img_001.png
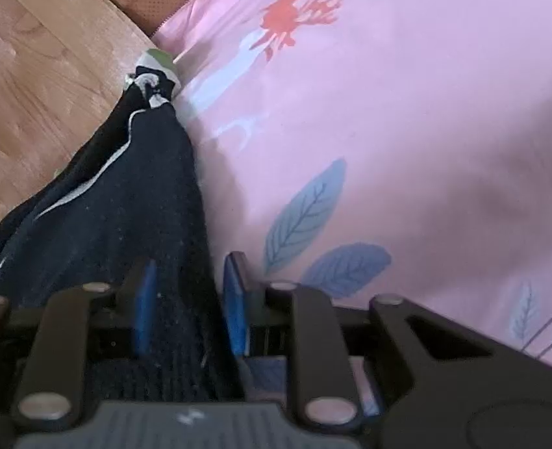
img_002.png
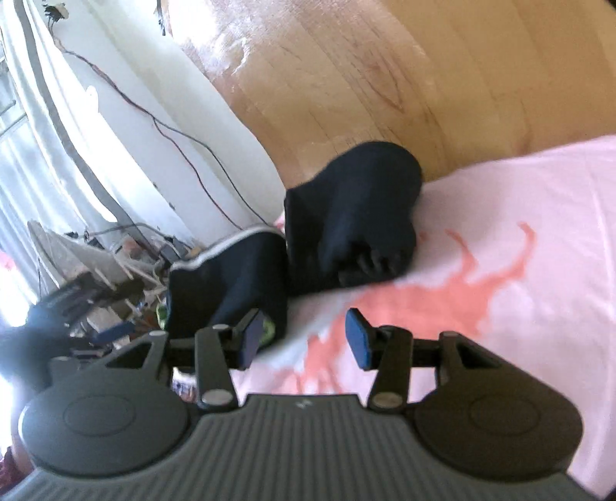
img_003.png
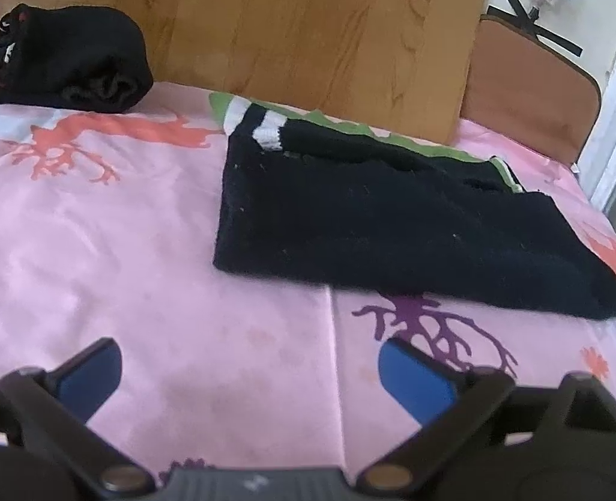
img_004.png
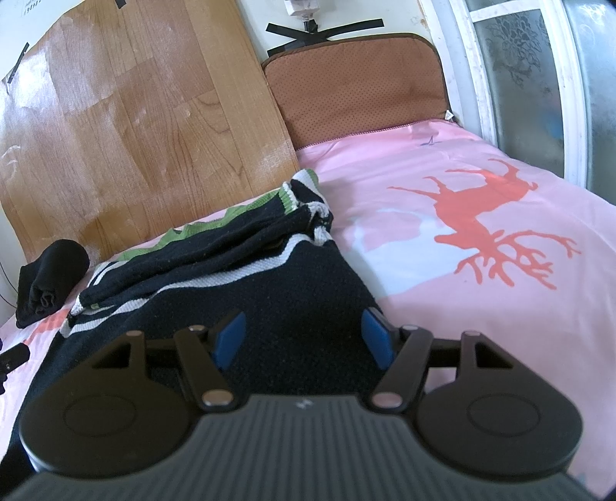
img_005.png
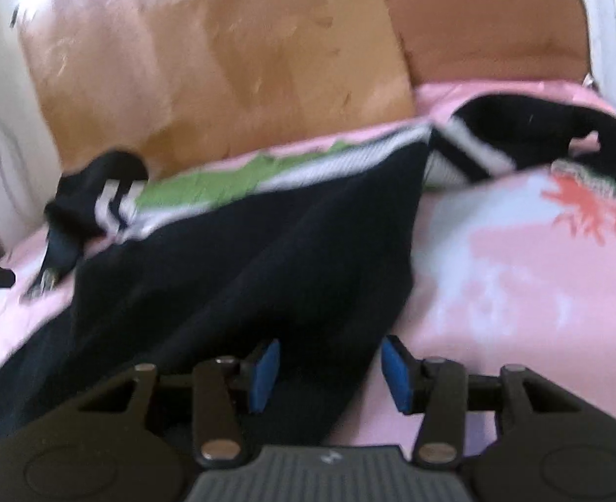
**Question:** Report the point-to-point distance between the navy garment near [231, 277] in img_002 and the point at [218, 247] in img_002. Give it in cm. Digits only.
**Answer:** 6.4

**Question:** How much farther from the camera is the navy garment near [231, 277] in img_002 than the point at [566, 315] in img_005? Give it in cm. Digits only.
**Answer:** 16.2

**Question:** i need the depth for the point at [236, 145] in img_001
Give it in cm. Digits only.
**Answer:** 22.7

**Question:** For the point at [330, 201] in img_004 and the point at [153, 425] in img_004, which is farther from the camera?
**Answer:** point at [330, 201] in img_004

